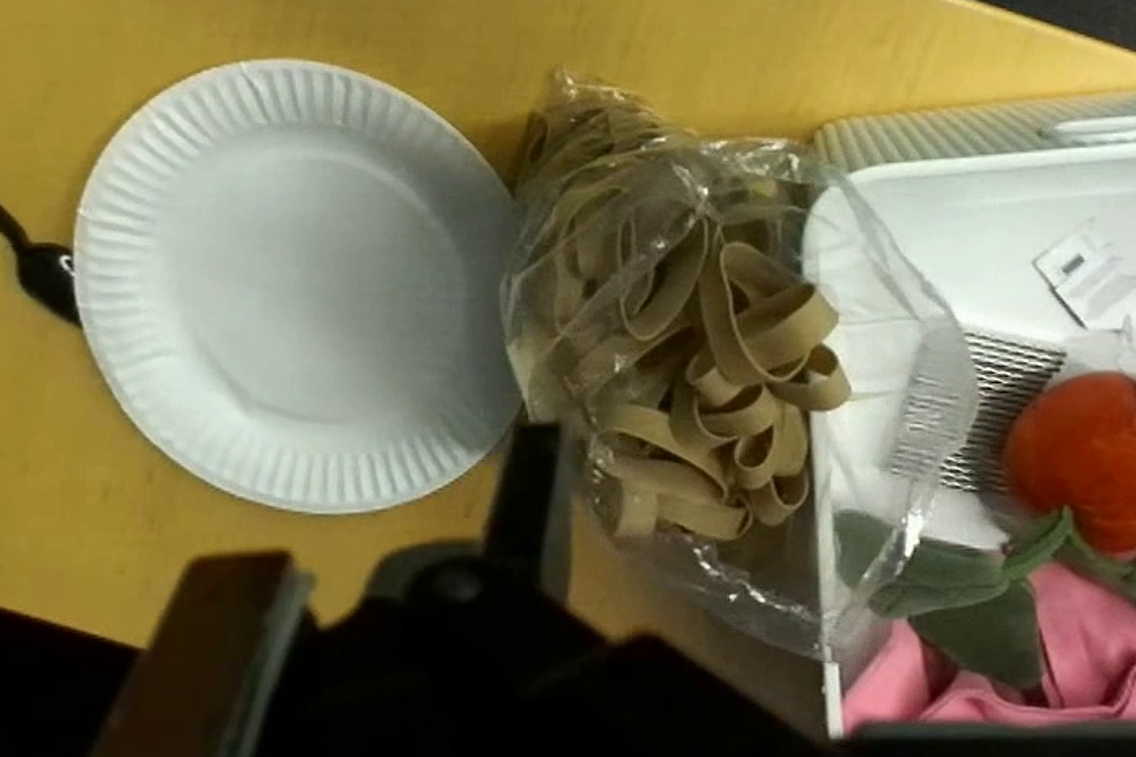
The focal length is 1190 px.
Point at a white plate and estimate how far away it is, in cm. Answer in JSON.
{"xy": [299, 278], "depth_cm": 58.2}
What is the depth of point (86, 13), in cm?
54.7
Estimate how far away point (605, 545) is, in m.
0.612
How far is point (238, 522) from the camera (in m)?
0.630
